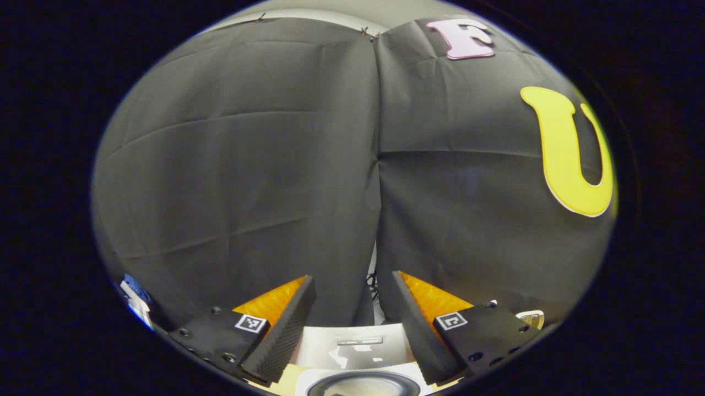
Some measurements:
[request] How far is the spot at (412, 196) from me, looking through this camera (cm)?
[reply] 55.1cm.
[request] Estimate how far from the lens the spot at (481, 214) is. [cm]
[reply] 38.0cm.
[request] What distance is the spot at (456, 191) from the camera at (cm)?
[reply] 43.2cm.
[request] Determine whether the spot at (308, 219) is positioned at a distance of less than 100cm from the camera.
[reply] Yes.
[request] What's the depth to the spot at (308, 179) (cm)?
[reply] 51.3cm.
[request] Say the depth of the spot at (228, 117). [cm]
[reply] 35.1cm.
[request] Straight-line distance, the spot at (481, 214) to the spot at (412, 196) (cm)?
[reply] 23.5cm.
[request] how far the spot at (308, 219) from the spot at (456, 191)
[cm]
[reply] 45.3cm.
